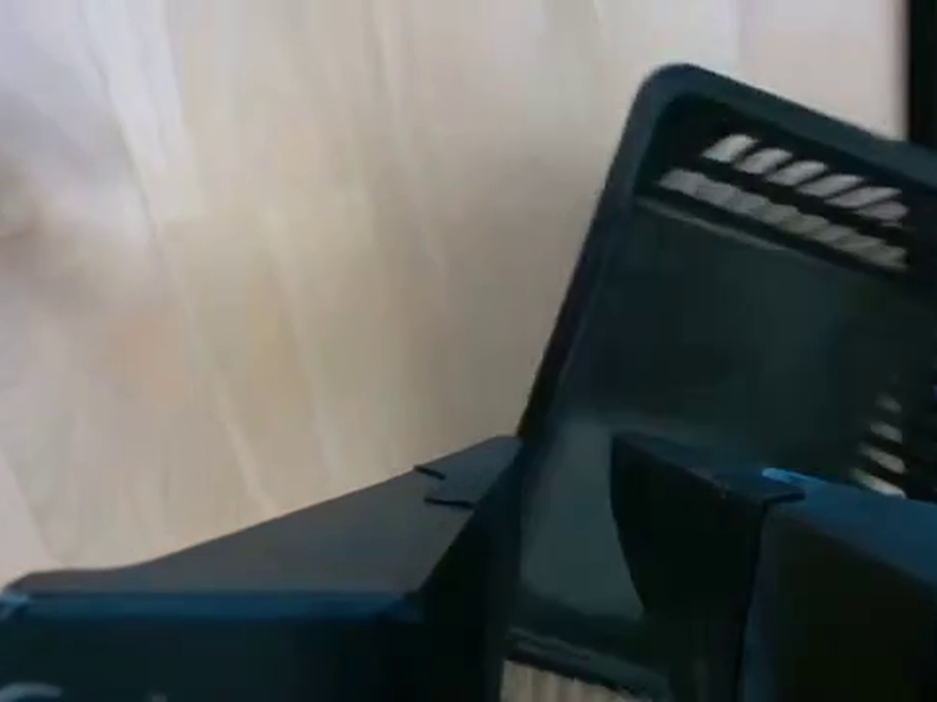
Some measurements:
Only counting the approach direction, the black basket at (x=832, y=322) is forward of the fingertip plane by 101 millimetres.
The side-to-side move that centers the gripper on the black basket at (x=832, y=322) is 98 millimetres right.
